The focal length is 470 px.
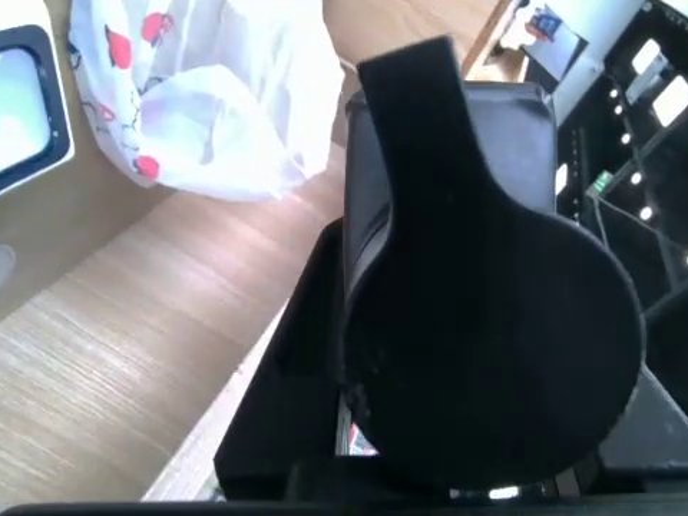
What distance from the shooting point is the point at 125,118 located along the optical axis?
396mm

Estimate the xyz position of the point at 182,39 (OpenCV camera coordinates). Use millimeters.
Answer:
(-161, -221, 488)

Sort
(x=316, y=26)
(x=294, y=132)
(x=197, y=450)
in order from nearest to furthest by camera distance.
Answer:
(x=197, y=450)
(x=316, y=26)
(x=294, y=132)

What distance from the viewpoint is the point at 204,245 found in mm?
629

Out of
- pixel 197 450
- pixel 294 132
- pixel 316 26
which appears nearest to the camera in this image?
pixel 197 450

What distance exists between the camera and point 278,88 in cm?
51.9

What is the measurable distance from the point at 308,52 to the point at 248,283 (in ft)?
0.967

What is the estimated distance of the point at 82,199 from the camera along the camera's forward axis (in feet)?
1.619

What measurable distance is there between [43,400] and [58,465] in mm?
61

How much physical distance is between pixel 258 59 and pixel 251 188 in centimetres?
14.2

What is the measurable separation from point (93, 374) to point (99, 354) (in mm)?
21

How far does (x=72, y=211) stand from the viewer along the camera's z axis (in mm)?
490

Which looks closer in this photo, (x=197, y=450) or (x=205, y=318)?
(x=197, y=450)

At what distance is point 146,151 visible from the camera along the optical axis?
45.2 centimetres

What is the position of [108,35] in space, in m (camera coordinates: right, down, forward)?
(-0.164, -0.156, 0.342)

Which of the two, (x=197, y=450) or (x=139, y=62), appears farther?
(x=139, y=62)

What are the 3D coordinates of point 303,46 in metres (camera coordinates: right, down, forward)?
(-0.039, -0.208, 0.465)

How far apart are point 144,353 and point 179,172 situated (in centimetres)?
19.5

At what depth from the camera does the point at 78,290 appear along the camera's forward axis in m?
0.529

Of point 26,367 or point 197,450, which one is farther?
point 26,367

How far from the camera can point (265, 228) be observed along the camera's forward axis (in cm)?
68.7

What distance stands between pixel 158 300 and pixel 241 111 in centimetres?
23.7

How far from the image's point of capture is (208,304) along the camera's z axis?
57.9 centimetres
